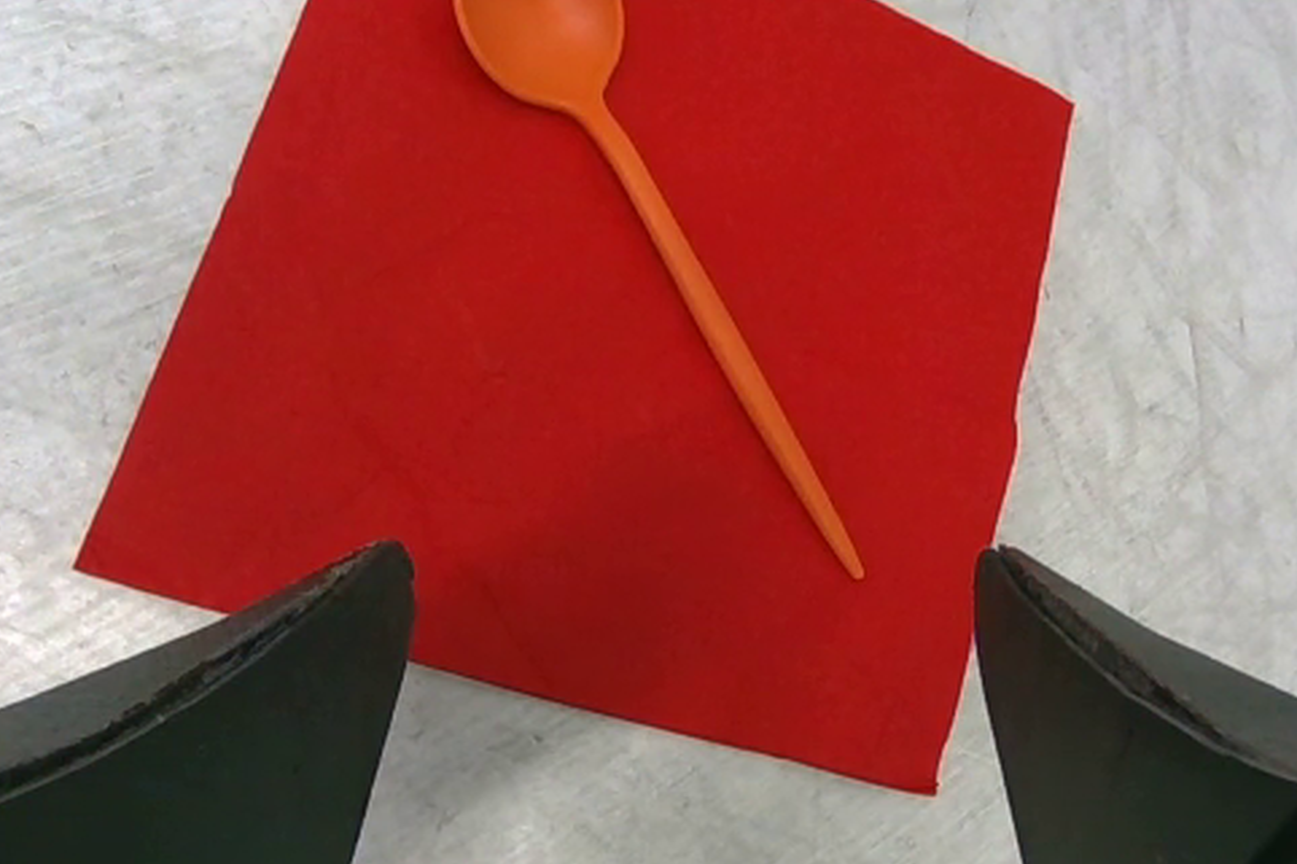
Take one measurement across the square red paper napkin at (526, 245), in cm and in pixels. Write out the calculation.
Physical size ≈ 20.0 cm
Opposite edges: (238, 169), (1021, 376)
Size in the image = sqrt((1021 - 238)^2 + (376 - 169)^2) = 810 px
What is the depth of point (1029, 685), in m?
0.124
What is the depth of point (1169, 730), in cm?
8.5
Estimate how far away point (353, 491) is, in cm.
22.5
